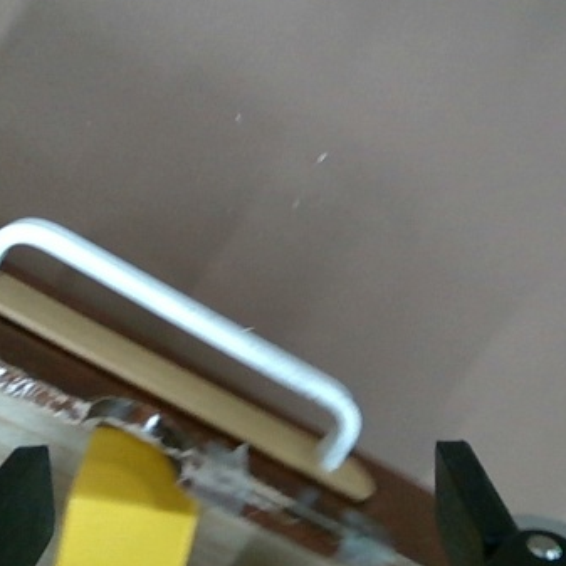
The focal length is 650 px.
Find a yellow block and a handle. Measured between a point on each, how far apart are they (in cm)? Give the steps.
Yellow block: at (128, 519), depth ≈ 24.1 cm
Handle: at (42, 234), depth ≈ 23.8 cm
Offset across the image ≈ 11.1 cm
Depth offset = 24.1 - 23.8 = 0.3 cm
Total distance = √(offset across the image² + depth offset²) = √(11.1² + 0.3²) = 11.1 cm
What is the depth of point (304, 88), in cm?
37.9
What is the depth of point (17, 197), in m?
0.381
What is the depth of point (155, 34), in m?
0.364
